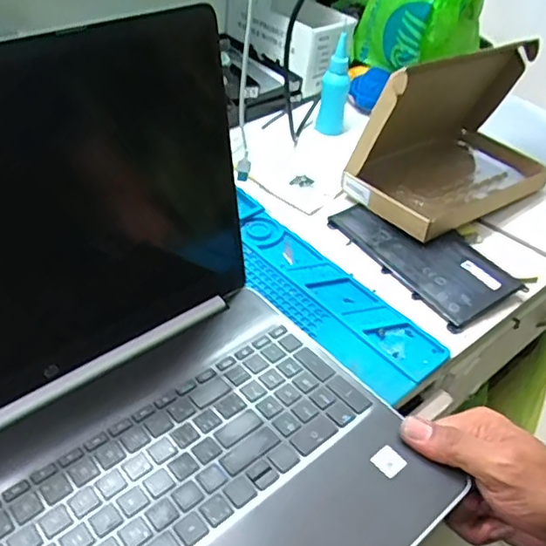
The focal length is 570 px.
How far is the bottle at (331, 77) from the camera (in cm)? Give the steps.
Opposite edges: (344, 31), (328, 135)
Actual span ≈ 13.5 cm
Apparent span = √((344 − 328)² + (135 − 31)²) = 105 px
Depth = focal length × actual span / apparent span = 570 × 13.5 / 105 = 73.3 cm
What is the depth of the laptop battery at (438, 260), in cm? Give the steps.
Opposite edges: (355, 204), (491, 309)
Actual span ≈ 16.9 cm
Apparent span = √((491 − 355)² + (309 − 204)²) = 172 px
Depth = focal length × actual span / apparent span = 570 × 16.9 / 172 = 56.0 cm
